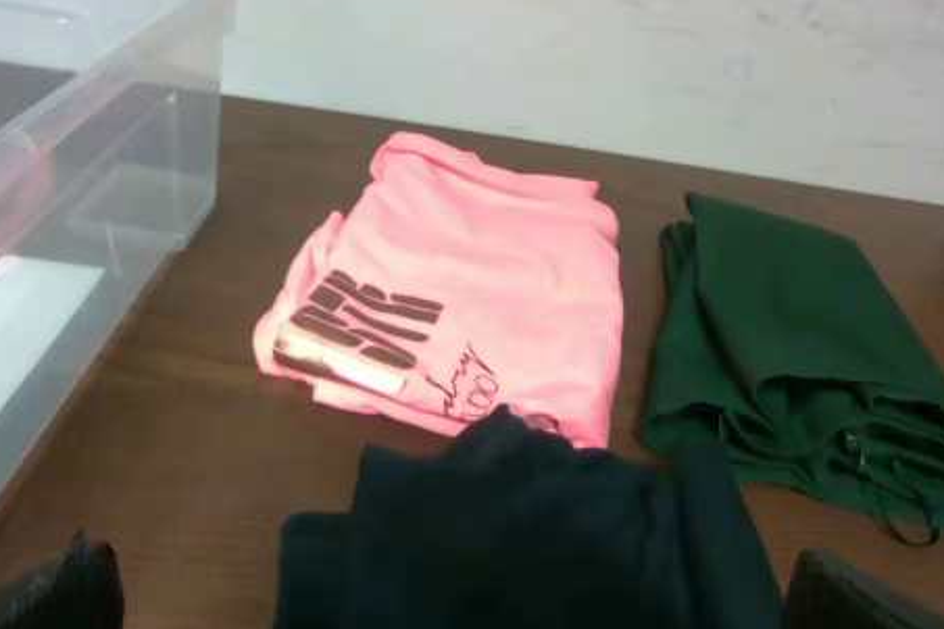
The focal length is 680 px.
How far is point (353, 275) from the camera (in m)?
0.362
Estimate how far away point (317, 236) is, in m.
0.385
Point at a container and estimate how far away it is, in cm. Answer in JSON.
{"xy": [42, 65], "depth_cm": 43.5}
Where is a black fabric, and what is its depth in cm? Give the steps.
Position in the image: (532, 592)
Opposite edges: (282, 569), (769, 569)
Apparent size = 769 − 282 = 487 px
Physical size ≈ 17.6 cm
Depth = focal length × physical size / apparent size = 680 × 17.6 / 487 = 24.6 cm
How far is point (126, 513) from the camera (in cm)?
26.3
